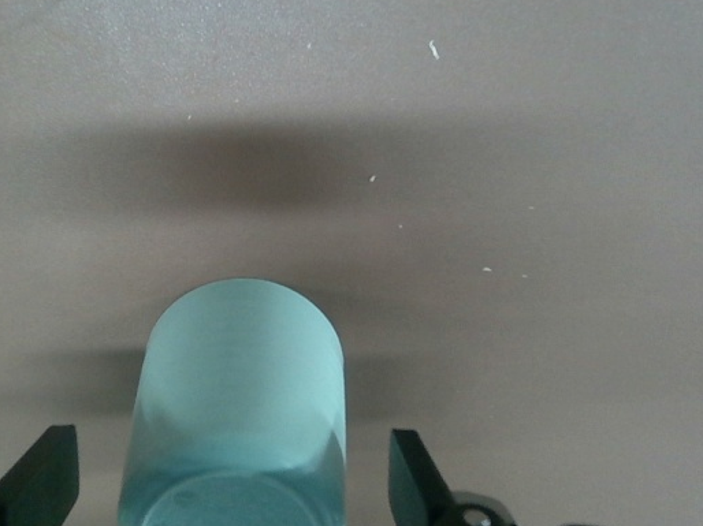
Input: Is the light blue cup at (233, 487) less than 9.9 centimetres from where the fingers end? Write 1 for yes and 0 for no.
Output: 1
